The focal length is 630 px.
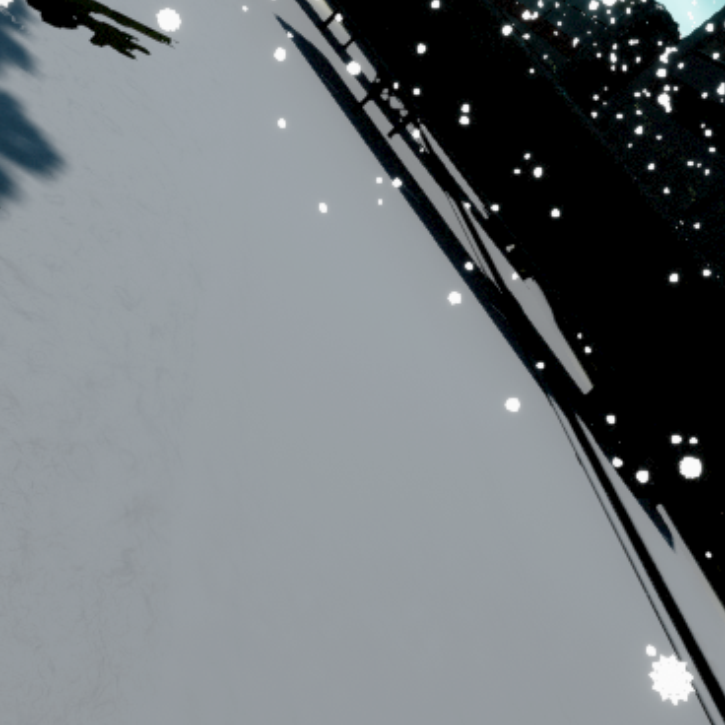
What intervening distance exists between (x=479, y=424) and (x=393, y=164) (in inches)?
361

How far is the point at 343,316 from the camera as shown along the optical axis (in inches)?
280

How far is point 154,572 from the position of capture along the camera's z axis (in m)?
3.30

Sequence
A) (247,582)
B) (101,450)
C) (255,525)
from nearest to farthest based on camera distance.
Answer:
(101,450)
(247,582)
(255,525)

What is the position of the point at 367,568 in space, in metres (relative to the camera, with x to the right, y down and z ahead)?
(0.06, 1.43, 4.71)

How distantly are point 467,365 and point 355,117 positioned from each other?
866cm

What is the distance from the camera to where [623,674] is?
7.27 metres

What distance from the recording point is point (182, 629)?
3280 millimetres

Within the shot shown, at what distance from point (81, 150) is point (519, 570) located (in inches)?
222

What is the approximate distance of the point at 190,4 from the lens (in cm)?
947

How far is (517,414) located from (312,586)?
688 cm

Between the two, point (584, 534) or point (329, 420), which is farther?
point (584, 534)

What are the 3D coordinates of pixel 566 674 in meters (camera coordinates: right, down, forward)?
(1.94, 2.89, 6.15)

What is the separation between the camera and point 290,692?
11.7 ft

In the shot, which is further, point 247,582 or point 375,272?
point 375,272

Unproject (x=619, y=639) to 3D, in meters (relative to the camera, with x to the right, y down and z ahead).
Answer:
(3.14, 3.30, 7.83)

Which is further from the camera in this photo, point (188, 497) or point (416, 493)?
point (416, 493)

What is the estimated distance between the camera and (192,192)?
19.1 ft

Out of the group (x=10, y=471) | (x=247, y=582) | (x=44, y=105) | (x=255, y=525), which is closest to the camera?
(x=10, y=471)

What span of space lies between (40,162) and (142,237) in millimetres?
814

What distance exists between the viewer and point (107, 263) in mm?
4238

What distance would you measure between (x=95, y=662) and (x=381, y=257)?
7.63 m

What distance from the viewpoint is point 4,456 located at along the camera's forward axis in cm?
294
